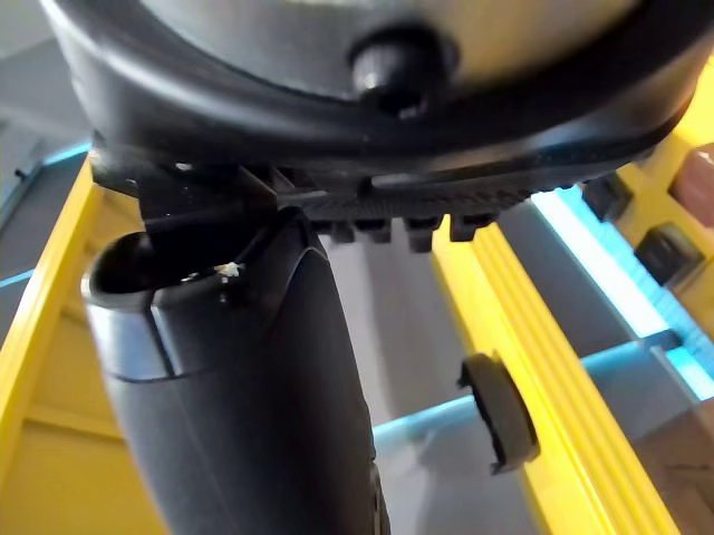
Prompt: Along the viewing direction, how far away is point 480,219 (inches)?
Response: 3.9 inches

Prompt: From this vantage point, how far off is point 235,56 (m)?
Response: 0.045 metres

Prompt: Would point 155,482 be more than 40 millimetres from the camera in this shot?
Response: yes

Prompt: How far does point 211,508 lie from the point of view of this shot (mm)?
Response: 60 millimetres

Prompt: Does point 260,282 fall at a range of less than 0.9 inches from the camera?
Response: no

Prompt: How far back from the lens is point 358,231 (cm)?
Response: 11.4 centimetres

